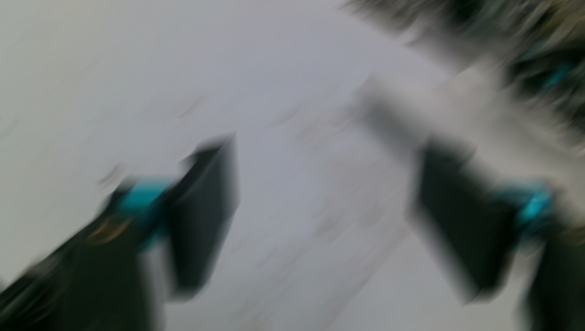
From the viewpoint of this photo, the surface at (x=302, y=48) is 35 cm away.
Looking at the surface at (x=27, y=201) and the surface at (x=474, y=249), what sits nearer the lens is the surface at (x=474, y=249).
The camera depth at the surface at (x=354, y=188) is 21 cm.
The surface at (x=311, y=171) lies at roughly 21 cm from the camera.
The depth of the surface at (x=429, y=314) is 16 cm.
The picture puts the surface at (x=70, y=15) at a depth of 26 cm.
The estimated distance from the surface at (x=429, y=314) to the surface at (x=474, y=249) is 10 cm.
